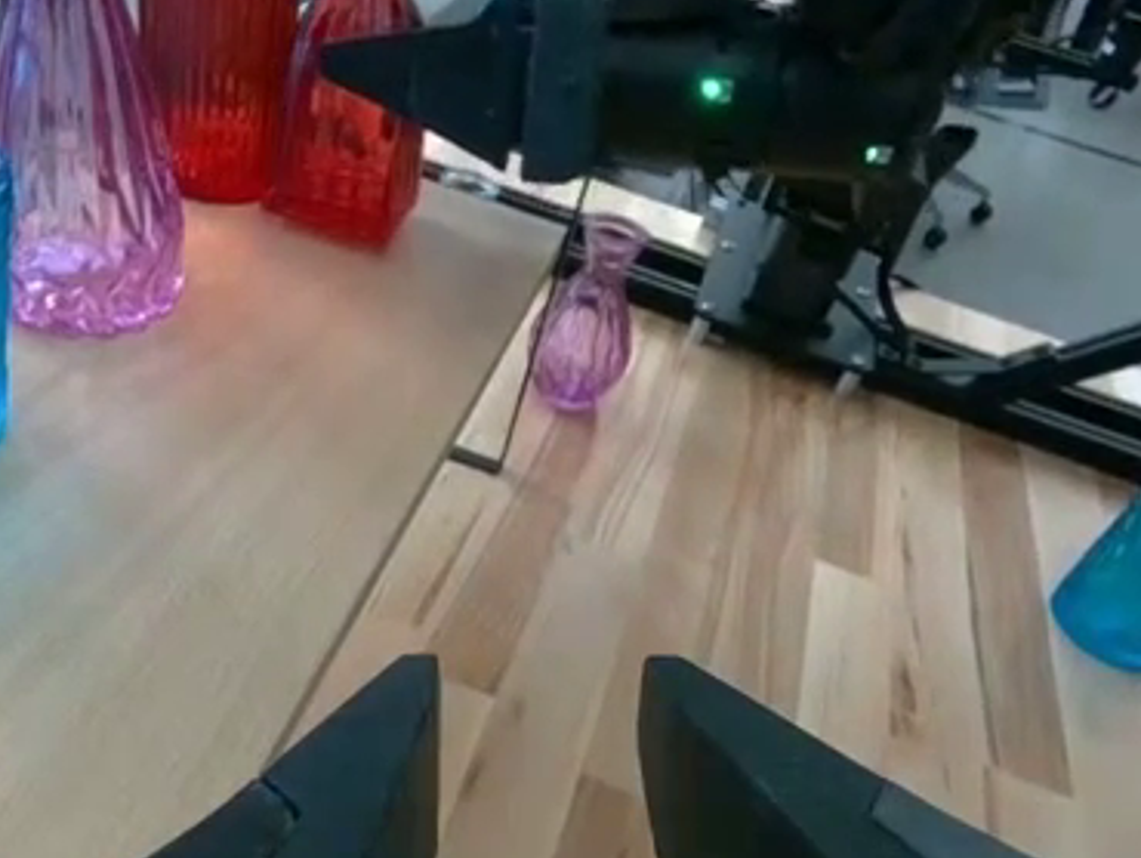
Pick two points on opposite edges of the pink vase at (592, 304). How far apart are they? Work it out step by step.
Physical size ~ 11.0 cm
Edges: (572, 408), (610, 217)
Size in the image = sqrt((610 - 572)**2 + (408 - 217)**2) = 195 px
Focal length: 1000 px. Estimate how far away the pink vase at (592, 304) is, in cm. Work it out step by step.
Depth = focal length * physical size / size in the image = 1000 * 11.0 / 195 = 56.4 cm
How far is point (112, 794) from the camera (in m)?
0.213
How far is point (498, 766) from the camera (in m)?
0.412
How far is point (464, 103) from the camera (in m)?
0.333
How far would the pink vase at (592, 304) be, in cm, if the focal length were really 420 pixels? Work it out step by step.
Depth = focal length * physical size / size in the image = 420 * 11.0 / 195 = 23.7 cm
